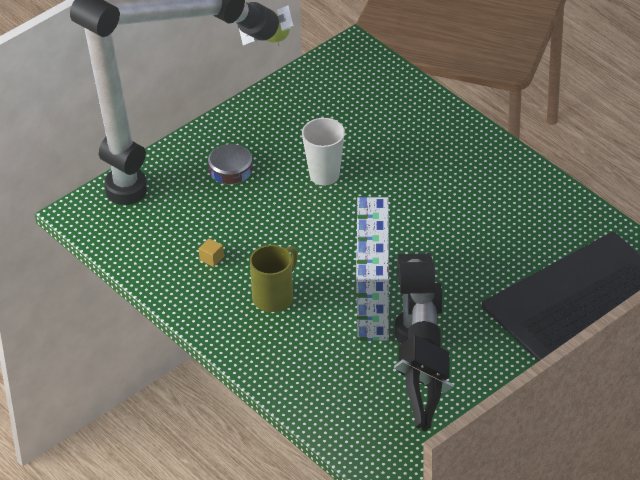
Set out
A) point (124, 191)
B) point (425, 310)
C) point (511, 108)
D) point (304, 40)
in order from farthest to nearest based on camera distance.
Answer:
point (304, 40), point (511, 108), point (124, 191), point (425, 310)

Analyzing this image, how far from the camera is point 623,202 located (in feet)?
20.068

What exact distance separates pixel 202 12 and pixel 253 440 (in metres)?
1.225

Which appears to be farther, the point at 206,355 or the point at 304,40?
the point at 304,40

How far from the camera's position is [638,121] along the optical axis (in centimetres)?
632.0

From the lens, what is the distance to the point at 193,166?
4.915 meters

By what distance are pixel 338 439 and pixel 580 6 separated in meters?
2.513

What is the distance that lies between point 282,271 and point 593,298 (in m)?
0.571

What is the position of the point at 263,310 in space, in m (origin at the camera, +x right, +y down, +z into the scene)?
(-0.103, 0.129, 4.636)

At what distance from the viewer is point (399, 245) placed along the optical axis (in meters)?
4.748

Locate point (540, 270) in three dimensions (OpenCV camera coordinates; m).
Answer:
(0.407, 0.056, 4.676)

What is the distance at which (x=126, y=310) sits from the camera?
217.59 inches

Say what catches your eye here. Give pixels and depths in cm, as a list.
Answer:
- mug (272, 277): 457.0 cm
- block (211, 252): 470.1 cm

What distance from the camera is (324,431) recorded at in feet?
14.524

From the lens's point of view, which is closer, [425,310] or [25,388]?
[425,310]

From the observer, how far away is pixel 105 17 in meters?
4.498

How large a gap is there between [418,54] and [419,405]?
1.694 metres

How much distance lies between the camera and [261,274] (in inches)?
179.89
